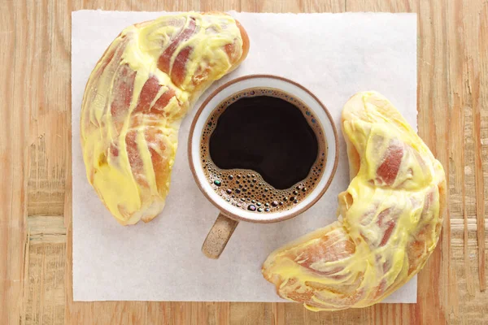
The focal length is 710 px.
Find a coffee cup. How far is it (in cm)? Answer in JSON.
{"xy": [261, 153], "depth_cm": 43.9}
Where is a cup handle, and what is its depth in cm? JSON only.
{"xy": [219, 236], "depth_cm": 40.8}
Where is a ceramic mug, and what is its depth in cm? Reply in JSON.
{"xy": [225, 206], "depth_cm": 41.7}
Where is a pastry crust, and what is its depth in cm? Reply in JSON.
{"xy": [368, 217], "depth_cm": 43.0}
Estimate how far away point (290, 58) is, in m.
0.465
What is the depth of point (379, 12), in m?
0.465
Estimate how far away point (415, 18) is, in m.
0.465
